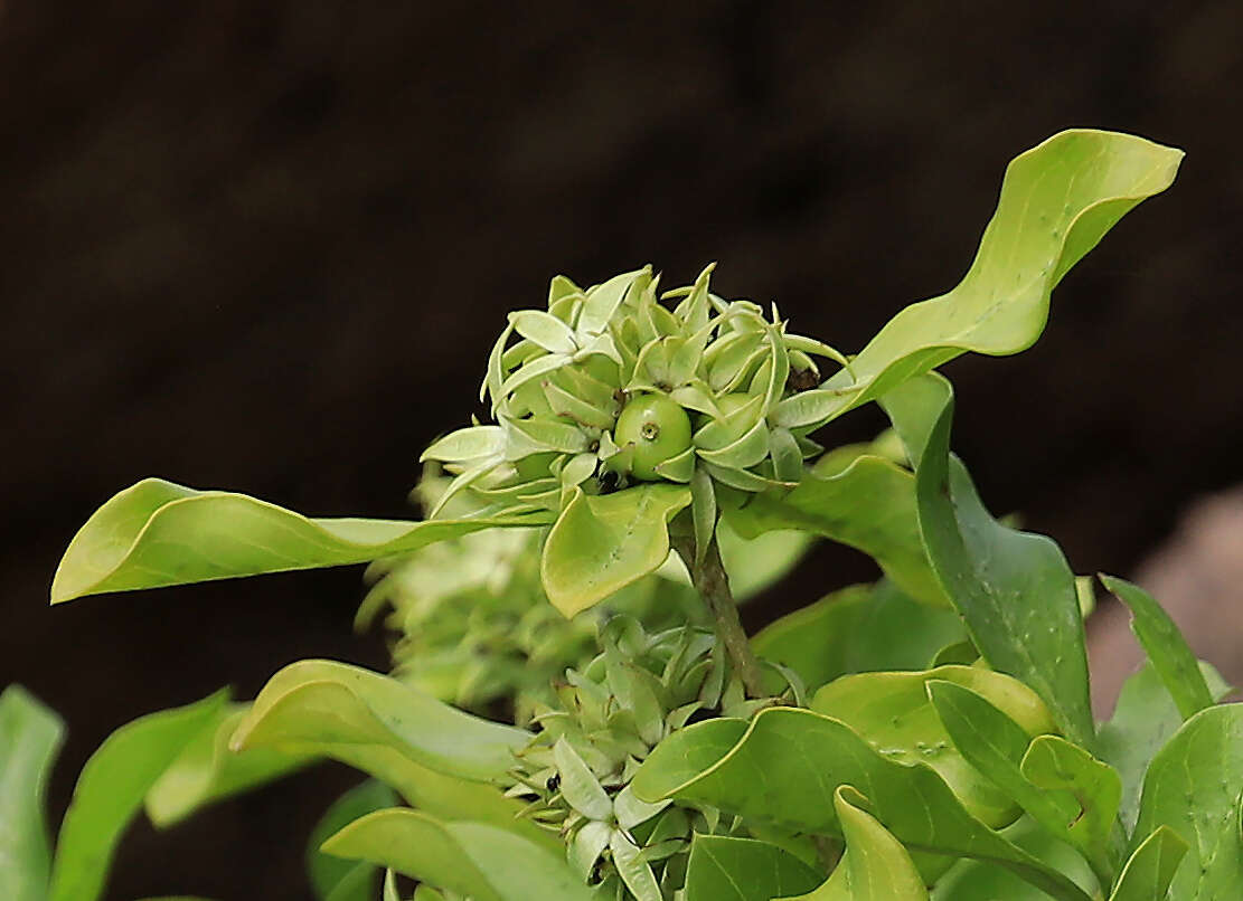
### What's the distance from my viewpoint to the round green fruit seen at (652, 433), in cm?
25.0

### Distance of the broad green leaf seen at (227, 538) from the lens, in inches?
9.9

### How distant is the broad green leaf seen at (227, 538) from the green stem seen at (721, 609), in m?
0.058

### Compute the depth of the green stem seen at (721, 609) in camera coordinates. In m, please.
0.264

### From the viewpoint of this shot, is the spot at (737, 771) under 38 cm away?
yes

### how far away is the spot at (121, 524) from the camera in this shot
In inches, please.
10.0

